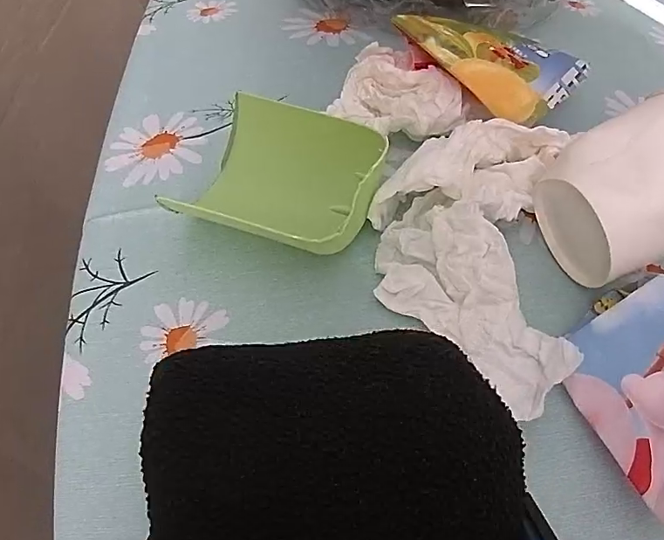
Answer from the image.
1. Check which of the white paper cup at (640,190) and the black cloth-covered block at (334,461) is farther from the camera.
the white paper cup
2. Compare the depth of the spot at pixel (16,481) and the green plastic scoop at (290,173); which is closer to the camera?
the green plastic scoop at (290,173)
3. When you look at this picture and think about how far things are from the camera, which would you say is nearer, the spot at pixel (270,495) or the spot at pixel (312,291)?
the spot at pixel (270,495)
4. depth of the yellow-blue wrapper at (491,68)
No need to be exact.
25 centimeters
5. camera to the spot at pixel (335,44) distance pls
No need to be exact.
35 centimeters
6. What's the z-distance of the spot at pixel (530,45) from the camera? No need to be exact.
27 centimeters
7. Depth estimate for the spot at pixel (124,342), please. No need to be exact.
22 centimeters
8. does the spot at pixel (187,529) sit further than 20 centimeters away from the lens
nope
